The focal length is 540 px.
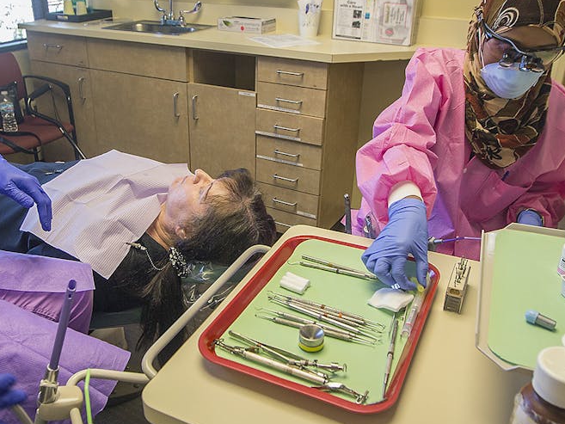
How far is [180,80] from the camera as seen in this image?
2.89 meters

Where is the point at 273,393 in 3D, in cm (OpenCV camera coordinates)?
(-2, 27, 81)

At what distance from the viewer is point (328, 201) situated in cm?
289

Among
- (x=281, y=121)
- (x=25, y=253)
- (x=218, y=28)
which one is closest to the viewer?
(x=25, y=253)

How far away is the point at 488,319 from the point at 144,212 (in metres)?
1.14

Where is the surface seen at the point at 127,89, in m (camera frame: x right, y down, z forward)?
(-0.92, -0.73, 3.07)

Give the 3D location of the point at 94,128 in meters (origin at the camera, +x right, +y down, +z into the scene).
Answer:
(-1.22, -0.54, 3.31)

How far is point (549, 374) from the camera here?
0.61 metres

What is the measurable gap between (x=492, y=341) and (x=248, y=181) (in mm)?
1150

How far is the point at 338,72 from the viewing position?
259 cm

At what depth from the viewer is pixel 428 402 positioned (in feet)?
2.66

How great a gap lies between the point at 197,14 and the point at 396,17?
1317 mm

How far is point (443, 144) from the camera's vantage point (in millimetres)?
1510

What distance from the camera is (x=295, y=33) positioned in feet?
10.1

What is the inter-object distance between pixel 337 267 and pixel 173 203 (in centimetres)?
80

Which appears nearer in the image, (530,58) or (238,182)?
(530,58)

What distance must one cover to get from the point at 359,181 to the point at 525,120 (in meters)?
0.52

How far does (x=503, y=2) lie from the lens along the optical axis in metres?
1.34

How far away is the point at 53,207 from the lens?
1678 mm

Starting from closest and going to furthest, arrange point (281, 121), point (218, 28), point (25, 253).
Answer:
point (25, 253) → point (281, 121) → point (218, 28)

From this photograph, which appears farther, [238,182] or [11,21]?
[11,21]

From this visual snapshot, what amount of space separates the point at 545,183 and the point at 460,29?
137 cm

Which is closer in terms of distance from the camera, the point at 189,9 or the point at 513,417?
the point at 513,417
